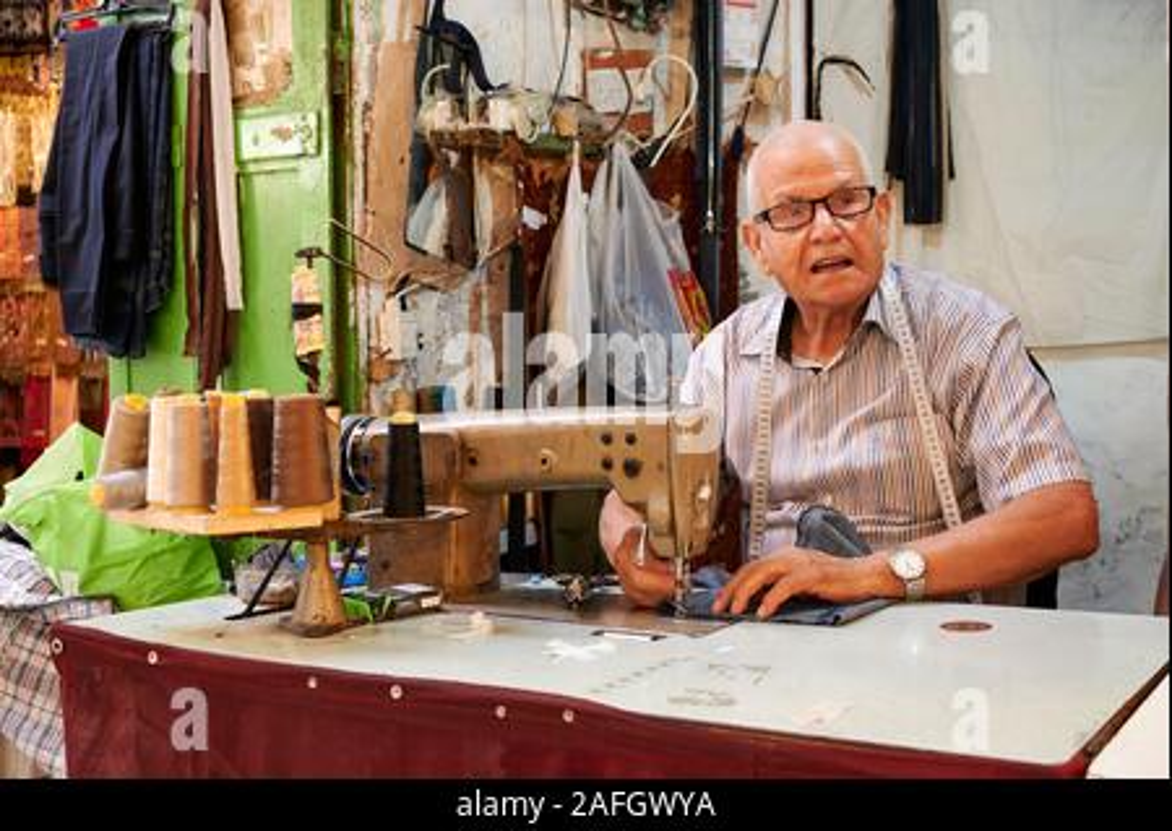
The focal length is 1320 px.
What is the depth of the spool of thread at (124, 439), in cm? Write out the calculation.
Opposite edges: (128, 393), (123, 471)
Actual span: about 9.8 cm
Span in pixels = sqrt((128 - 123)^2 + (471 - 393)^2) = 78 px
Distance from the camera = focal length * actual span / span in pixels = 1320 * 9.8 / 78 = 165.8 cm
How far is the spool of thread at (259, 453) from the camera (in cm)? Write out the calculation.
Opposite edges: (259, 390), (259, 501)
Actual span: about 13.6 cm
Span in pixels = 501 - 390 = 111 px
Distance from the camera = focal length * actual span / span in pixels = 1320 * 13.6 / 111 = 161.7 cm
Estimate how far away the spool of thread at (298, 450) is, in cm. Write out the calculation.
Opposite edges: (302, 394), (302, 507)
Actual span: about 13.6 cm
Span in pixels = 507 - 394 = 113 px
Distance from the camera = focal length * actual span / span in pixels = 1320 * 13.6 / 113 = 158.9 cm
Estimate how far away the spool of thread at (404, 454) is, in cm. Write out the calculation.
Opposite edges: (404, 390), (404, 518)
Actual span: about 16.8 cm
Span in pixels = 518 - 390 = 128 px
Distance from the camera = focal length * actual span / span in pixels = 1320 * 16.8 / 128 = 173.2 cm
